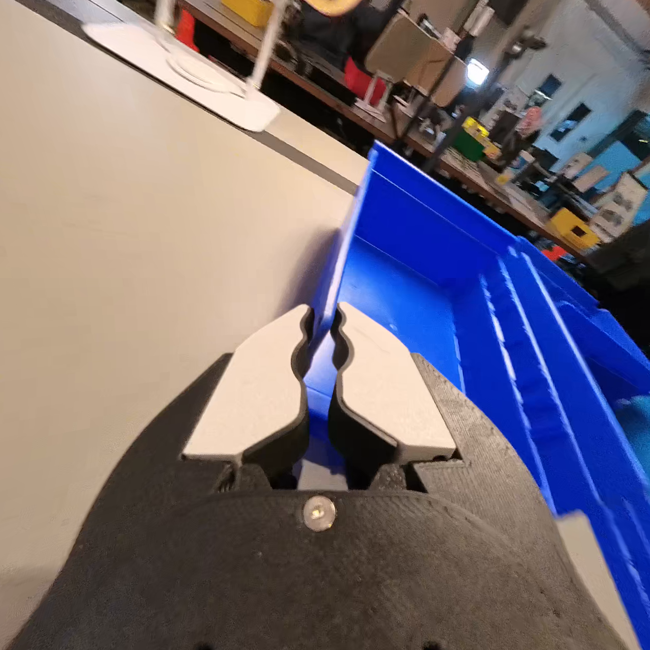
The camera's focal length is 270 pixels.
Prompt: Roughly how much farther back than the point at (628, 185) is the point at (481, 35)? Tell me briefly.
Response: About 186.3 cm further away.

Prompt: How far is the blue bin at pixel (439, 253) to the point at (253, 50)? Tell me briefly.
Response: Approximately 151.6 cm.

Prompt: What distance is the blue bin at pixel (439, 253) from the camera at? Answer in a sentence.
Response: Its depth is about 36.6 cm.

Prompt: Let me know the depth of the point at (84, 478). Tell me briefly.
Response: Somewhere near 12.8 cm.

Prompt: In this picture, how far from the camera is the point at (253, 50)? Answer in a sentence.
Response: Its depth is about 123.5 cm.

